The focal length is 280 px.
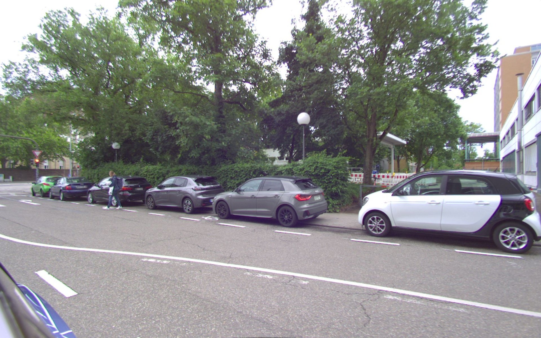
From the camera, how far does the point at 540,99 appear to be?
16.9m

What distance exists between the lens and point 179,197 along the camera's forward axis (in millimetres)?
11053

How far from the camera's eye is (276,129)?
53.4 ft

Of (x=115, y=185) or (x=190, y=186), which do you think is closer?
(x=190, y=186)

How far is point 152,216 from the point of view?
1007 centimetres

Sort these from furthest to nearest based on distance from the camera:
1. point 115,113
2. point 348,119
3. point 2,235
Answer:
point 115,113 → point 348,119 → point 2,235

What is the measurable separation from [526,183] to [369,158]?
866 centimetres

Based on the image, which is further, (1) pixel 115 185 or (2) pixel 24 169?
(2) pixel 24 169

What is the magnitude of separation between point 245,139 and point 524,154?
24093 mm

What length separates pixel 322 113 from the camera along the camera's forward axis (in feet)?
44.9

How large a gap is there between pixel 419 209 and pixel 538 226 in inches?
75.0

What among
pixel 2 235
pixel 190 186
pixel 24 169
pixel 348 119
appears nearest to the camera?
pixel 2 235

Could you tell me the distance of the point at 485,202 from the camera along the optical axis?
5.49 metres

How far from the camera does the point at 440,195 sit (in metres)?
5.94

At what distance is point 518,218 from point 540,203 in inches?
17.8

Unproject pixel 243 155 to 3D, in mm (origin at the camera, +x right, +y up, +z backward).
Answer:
(-1165, 601, -14296)

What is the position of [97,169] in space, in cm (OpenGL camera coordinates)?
(-1341, -13, -2232)

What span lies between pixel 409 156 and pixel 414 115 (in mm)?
36908

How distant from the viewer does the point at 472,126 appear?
257 ft

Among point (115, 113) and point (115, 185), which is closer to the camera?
point (115, 185)

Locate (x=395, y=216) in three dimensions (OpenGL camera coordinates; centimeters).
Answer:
(295, -108, -643)

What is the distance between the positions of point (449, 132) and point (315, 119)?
3286cm

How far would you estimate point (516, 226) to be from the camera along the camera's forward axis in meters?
5.26
